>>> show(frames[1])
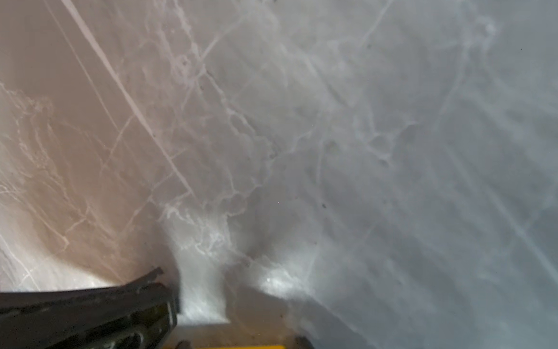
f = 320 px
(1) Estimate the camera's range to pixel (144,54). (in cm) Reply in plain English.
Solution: The depth of pixel (144,54) is 9.9 centimeters.
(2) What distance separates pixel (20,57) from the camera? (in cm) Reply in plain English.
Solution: The image puts pixel (20,57) at a depth of 11.8 centimeters.
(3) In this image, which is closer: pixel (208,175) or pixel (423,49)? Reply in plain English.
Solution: Of pixel (208,175) and pixel (423,49), the lower depth value goes to pixel (423,49).
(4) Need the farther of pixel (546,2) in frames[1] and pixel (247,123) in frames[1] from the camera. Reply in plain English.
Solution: Of pixel (546,2) in frames[1] and pixel (247,123) in frames[1], the one with the larger depth is pixel (247,123) in frames[1].
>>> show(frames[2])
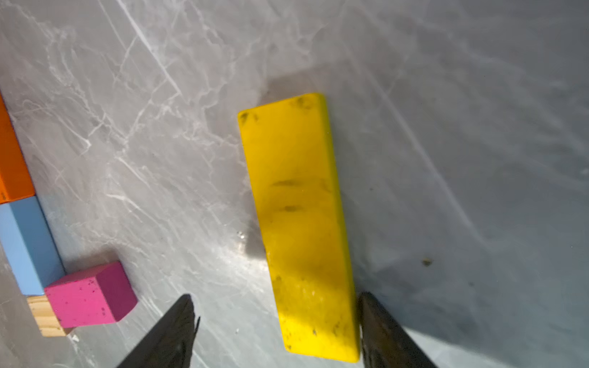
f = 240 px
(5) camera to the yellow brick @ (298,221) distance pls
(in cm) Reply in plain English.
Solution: The yellow brick @ (298,221) is at a depth of 8.5 centimeters.
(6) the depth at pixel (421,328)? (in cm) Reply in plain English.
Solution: Pixel (421,328) is at a depth of 9.9 centimeters.
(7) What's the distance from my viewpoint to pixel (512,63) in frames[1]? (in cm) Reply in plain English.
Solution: Pixel (512,63) in frames[1] sits 7.0 centimeters from the camera.
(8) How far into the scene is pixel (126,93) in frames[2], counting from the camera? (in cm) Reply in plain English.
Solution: Relative to the camera, pixel (126,93) in frames[2] sits at a depth of 11.0 centimeters.
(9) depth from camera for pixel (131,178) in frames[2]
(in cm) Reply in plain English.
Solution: The camera depth at pixel (131,178) in frames[2] is 12.3 centimeters.
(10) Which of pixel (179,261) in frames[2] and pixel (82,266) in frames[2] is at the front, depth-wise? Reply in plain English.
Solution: Weighing pixel (179,261) in frames[2] against pixel (82,266) in frames[2] for camera distance, the nearer is pixel (179,261) in frames[2].
